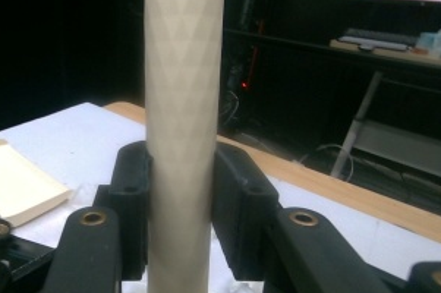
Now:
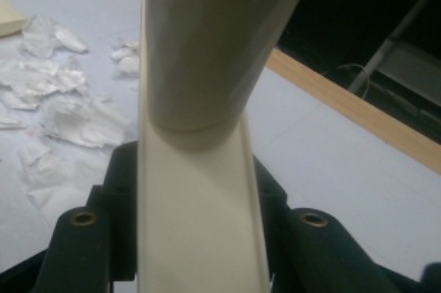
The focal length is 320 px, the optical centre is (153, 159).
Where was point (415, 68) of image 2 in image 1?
[387, 140]
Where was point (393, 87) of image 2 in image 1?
[373, 159]
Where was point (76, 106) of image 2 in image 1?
hidden
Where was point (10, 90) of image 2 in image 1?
hidden
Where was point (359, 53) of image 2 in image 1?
[332, 132]
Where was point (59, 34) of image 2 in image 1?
hidden
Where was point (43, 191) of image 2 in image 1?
out of view
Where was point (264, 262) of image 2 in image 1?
moved
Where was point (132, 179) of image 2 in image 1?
on the gripper
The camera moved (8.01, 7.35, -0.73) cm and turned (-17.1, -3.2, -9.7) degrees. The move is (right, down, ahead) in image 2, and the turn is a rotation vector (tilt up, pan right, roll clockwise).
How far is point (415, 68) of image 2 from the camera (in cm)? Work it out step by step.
Same point in image 1: (387, 140)
Lens distortion: small
With the camera's turn undone = (387, 140) rotated by (17.1, 3.2, 9.7) degrees = (436, 83)
Disparity in x = 436 - 415 = 21 px
Pixels from centre = 436 - 153 = 283 px
Depth = (focal length * move right - pixels from centre * move ahead) / disparity = (320 * 8.01 - 283 * (-0.73)) / 21 = (2563.2 - (-206.59)) / 21 = 2769.79 / 21 = 131.9 cm
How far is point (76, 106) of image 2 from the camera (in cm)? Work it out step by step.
Same point in image 1: hidden, so can't triangulate
Depth: about 30.6 cm
